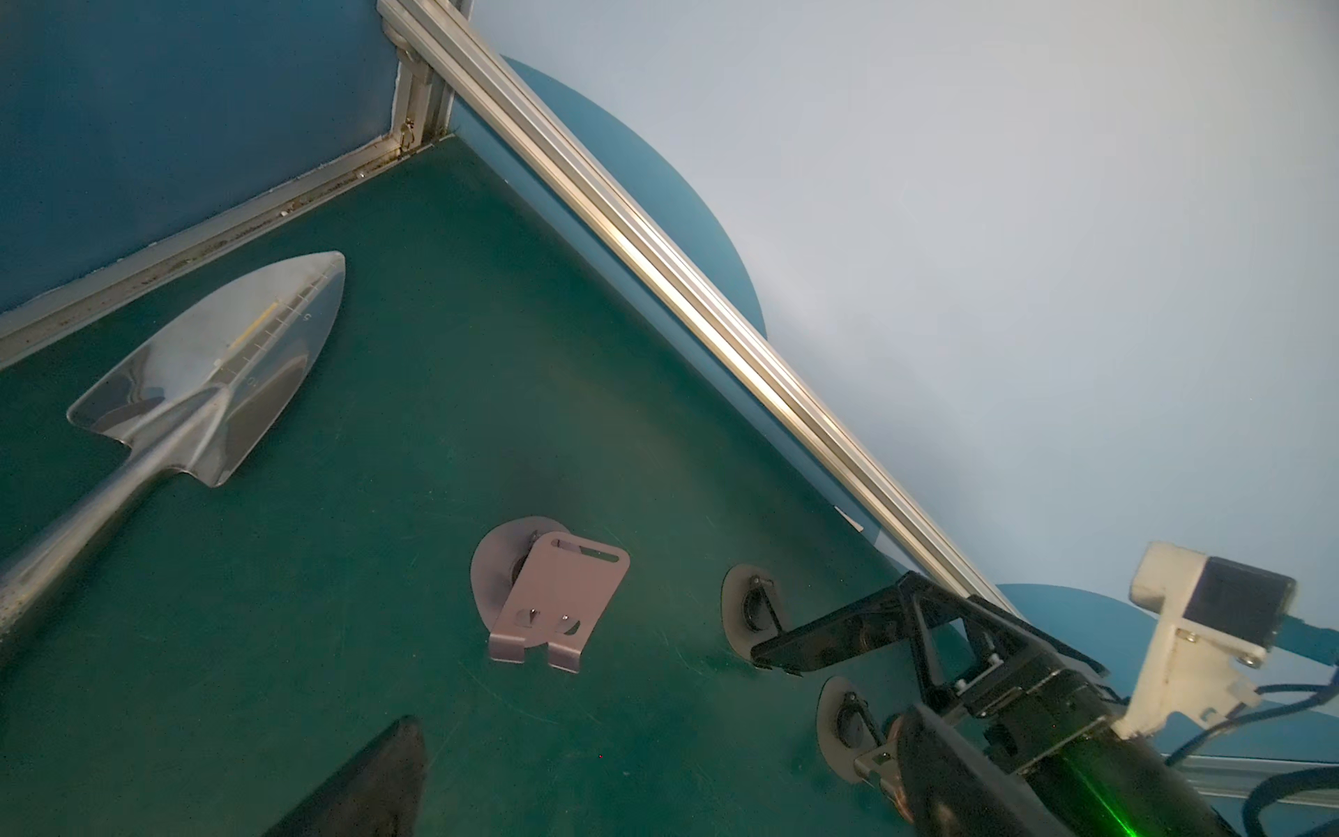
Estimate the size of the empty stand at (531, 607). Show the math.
Physical size ~ 8.4 cm
Opposite edges: (508, 662), (565, 528)
Size in the image = sqrt((565 - 508)**2 + (662 - 528)**2) = 146 px
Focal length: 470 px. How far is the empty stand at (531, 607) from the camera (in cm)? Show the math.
Depth = focal length * physical size / size in the image = 470 * 8.4 / 146 = 27.0 cm
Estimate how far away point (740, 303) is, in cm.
44.1
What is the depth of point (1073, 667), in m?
0.218
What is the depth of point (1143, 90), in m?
0.263
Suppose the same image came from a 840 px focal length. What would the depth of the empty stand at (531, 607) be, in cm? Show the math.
Depth = focal length * physical size / size in the image = 840 * 8.4 / 146 = 48.3 cm
